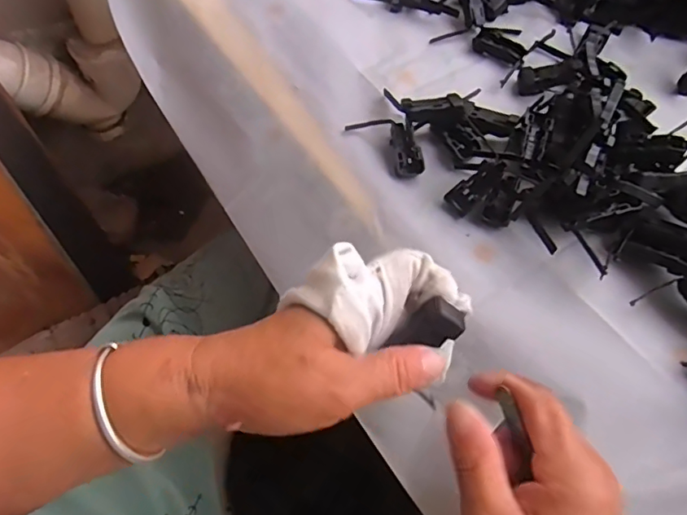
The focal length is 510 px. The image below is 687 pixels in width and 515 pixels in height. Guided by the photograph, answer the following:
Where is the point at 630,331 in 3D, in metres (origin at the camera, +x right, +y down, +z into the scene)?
(0.185, 0.047, 0.332)

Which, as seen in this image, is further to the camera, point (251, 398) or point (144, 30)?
point (144, 30)

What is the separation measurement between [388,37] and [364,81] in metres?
0.07

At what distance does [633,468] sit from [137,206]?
821 millimetres

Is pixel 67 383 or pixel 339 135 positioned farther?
pixel 339 135

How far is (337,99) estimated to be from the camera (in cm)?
41.7

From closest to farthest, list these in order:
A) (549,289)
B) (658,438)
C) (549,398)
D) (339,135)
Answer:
(549,398), (658,438), (549,289), (339,135)

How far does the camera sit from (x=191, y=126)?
0.44 metres

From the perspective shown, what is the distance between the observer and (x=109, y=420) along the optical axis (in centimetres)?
22.9

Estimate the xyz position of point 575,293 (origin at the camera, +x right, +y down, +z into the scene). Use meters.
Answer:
(0.155, 0.024, 0.345)

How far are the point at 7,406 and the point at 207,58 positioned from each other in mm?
332

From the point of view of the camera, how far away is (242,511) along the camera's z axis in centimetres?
57.8

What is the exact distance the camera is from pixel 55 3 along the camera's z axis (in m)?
0.63

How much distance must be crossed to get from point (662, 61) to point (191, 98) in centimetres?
41.7

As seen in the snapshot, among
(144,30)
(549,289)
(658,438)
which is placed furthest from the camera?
(144,30)

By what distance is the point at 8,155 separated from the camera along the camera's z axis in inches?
24.37

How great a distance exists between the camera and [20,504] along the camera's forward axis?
0.24 meters

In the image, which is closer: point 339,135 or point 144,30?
point 339,135

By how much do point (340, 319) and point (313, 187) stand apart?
0.579 ft

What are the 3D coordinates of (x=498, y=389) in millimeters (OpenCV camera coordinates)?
(77, 65, 254)

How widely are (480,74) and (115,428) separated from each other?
15.20 inches

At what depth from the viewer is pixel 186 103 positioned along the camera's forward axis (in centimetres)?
45.2

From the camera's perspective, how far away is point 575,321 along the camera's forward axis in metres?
0.34
